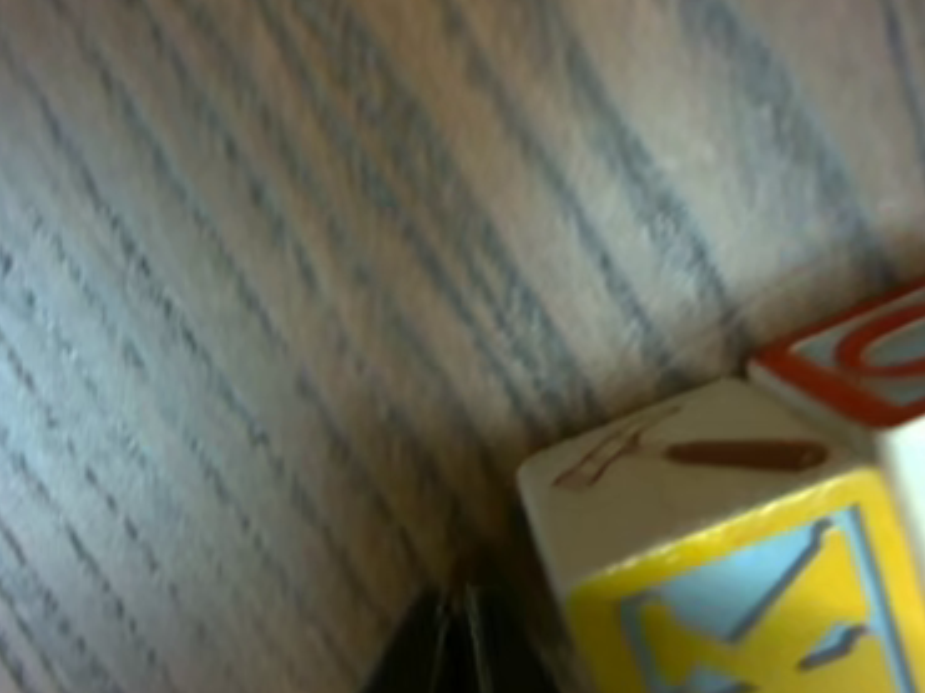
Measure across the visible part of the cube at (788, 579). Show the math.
Real span ≈ 3.0 cm
Opposite edges: (580, 656), (903, 537)
Span in the image = sqrt((903 - 580)^2 + (656 - 537)^2) = 344 px
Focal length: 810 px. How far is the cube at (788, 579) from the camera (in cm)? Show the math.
Distance = focal length * real span / span in the image = 810 * 3.0 / 344 = 7.1 cm
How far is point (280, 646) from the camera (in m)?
0.10
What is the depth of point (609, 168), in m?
0.09
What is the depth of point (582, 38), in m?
0.09
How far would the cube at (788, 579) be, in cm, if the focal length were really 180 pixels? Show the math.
Distance = focal length * real span / span in the image = 180 * 3.0 / 344 = 1.6 cm
